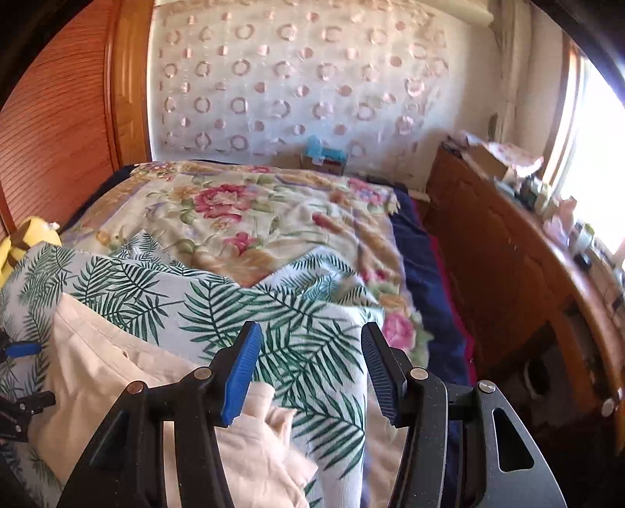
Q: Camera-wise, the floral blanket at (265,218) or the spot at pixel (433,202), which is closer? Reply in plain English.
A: Of the floral blanket at (265,218) and the spot at pixel (433,202), the camera is closer to the floral blanket at (265,218).
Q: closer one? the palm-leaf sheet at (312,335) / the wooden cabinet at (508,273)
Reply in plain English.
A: From the camera's viewpoint, the closer of the palm-leaf sheet at (312,335) and the wooden cabinet at (508,273) is the palm-leaf sheet.
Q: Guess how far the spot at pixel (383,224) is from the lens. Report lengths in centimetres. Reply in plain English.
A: Along the camera's viewing axis, the spot at pixel (383,224) is 93.8 centimeters out.
